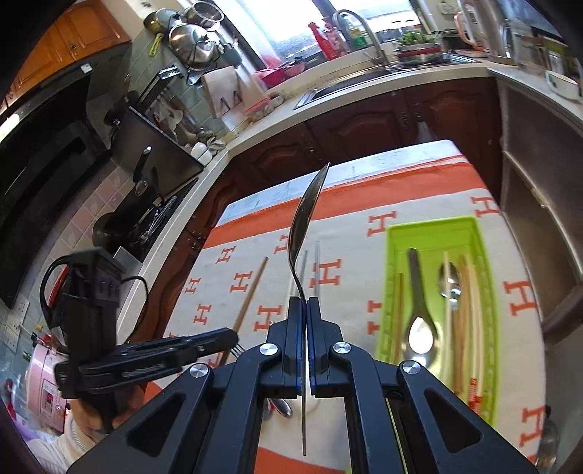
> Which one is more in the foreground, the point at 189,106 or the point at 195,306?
The point at 195,306.
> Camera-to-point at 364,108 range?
About 29 in.
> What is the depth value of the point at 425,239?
About 12 in.
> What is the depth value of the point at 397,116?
About 28 in.
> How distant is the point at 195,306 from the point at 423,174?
About 24 in.
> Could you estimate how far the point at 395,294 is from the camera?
About 11 in.
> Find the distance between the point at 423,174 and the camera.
About 16 in.
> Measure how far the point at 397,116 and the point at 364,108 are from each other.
About 5 in.
